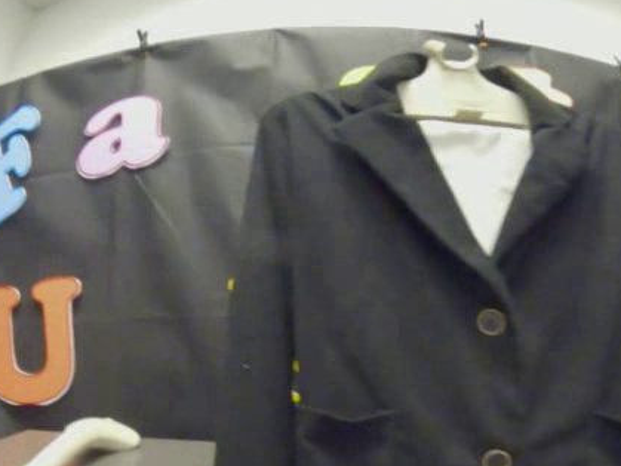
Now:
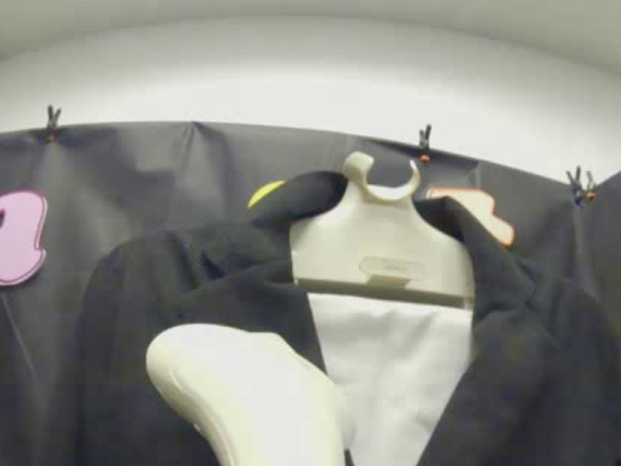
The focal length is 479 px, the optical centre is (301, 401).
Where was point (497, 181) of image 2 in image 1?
[551, 62]
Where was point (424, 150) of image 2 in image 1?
[481, 39]
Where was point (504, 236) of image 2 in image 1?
[562, 101]
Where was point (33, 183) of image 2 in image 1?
[141, 89]
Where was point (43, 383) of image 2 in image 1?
[189, 239]
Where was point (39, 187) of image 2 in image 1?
[148, 92]
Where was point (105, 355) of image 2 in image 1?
[298, 159]
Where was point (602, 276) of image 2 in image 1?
out of view
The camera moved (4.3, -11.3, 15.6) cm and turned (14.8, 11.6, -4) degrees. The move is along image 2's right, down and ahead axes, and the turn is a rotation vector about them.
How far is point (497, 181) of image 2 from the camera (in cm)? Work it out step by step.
In image 1: (551, 62)
Lens distortion: too large to triangulate
Depth by eye: about 83.4 cm
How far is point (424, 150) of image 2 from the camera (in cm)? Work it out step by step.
In image 1: (481, 39)
Lens distortion: too large to triangulate
Depth by eye: about 82.1 cm
